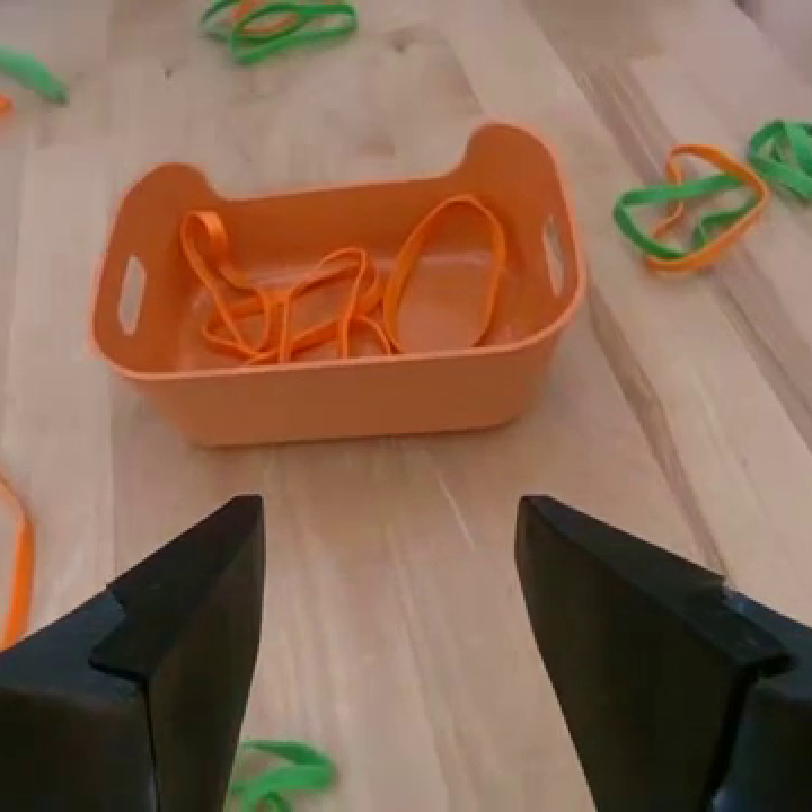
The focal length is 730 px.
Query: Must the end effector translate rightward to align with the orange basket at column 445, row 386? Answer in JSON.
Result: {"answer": true}
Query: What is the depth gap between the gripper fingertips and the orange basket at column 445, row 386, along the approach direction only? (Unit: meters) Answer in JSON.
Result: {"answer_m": 0.115}
